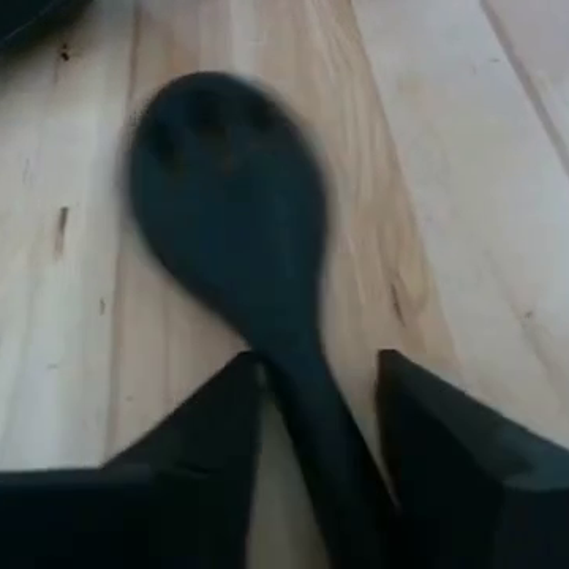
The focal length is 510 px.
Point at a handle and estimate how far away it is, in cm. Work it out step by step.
Position in the image: (354, 506)
Edge pixels: (302, 471), (368, 449)
Size in the image = sqrt((368 - 302)**2 + (471 - 449)**2) = 70 px
Actual size ~ 1.2 cm
Distance = focal length * actual size / size in the image = 510 * 1.2 / 70 = 8.7 cm
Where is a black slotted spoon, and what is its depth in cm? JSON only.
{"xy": [223, 171], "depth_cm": 12.4}
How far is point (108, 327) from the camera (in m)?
0.11
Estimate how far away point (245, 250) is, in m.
0.11
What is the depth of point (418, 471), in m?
0.08
